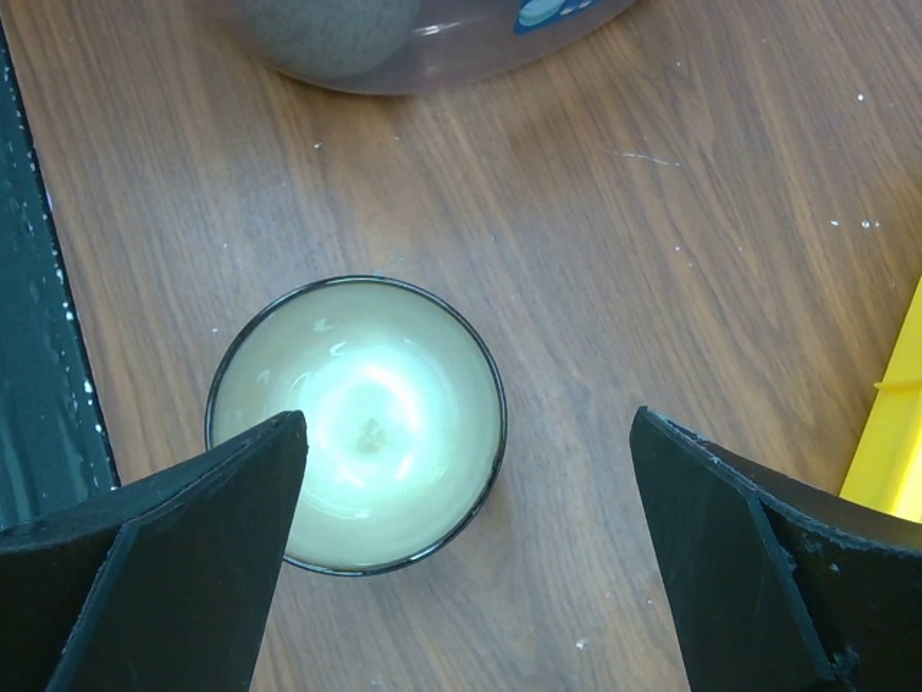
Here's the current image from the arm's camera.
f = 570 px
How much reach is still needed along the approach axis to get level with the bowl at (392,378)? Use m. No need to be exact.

I'd say 0.10 m.

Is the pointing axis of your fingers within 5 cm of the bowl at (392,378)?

No.

